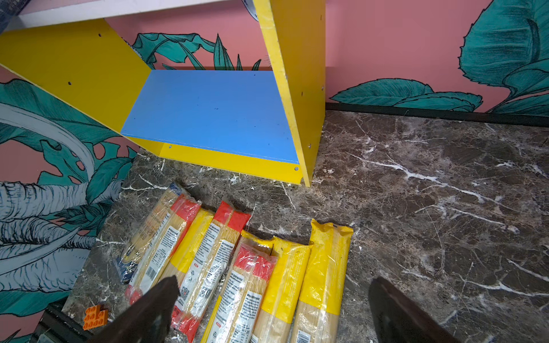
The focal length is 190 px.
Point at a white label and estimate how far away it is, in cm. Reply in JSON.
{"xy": [168, 241], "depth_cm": 48.2}
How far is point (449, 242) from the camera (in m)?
0.384
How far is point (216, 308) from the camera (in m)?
0.418
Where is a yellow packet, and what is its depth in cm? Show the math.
Pixel: (319, 305)
Endpoints: (303, 281), (343, 288)
Apparent size = sqrt((343 - 303)^2 + (288 - 281)^2) = 41 px
Physical size: about 7.9 cm
Distance from the camera = focal length * physical size / apparent size = 190 * 7.9 / 41 = 36.6 cm
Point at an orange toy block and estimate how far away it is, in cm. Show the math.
Pixel: (96, 316)
Endpoints: (85, 317), (107, 317)
Apparent size = 107 - 85 = 22 px
Physical size: about 5.7 cm
Distance from the camera = focal length * physical size / apparent size = 190 * 5.7 / 22 = 49.2 cm
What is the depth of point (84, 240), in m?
0.621
